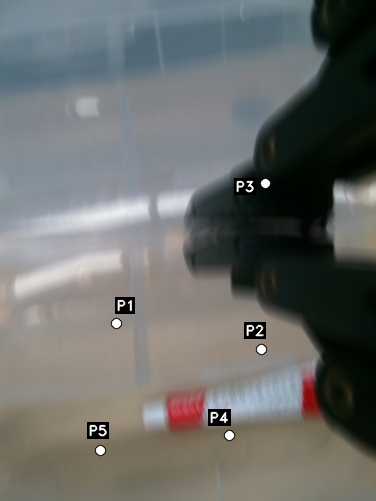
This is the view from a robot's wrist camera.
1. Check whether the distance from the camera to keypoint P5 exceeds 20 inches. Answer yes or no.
no
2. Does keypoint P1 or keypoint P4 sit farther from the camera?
keypoint P1
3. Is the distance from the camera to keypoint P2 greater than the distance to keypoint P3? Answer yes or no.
yes
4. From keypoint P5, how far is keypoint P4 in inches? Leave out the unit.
3.9
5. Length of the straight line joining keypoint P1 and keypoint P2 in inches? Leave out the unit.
4.8
